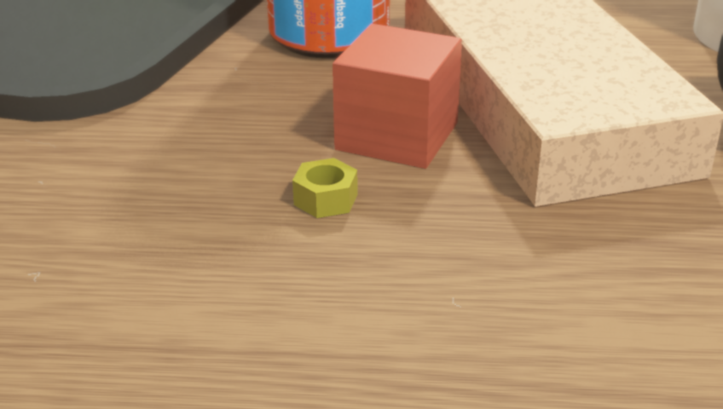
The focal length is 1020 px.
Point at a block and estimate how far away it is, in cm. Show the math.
Pixel: (396, 95)
Edges: (383, 160), (405, 29)
Span in the image = sqrt((405 - 383)^2 + (160 - 29)^2) = 133 px
Actual span: about 4.8 cm
Distance from the camera = focal length * actual span / span in the image = 1020 * 4.8 / 133 = 36.8 cm
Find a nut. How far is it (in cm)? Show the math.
Pixel: (325, 187)
Edges: (293, 189), (356, 186)
Span in the image = sqrt((356 - 293)^2 + (189 - 186)^2) = 63 px
Actual span: about 2.1 cm
Distance from the camera = focal length * actual span / span in the image = 1020 * 2.1 / 63 = 34.0 cm
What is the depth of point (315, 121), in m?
0.389
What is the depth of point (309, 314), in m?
0.295
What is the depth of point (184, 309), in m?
0.297
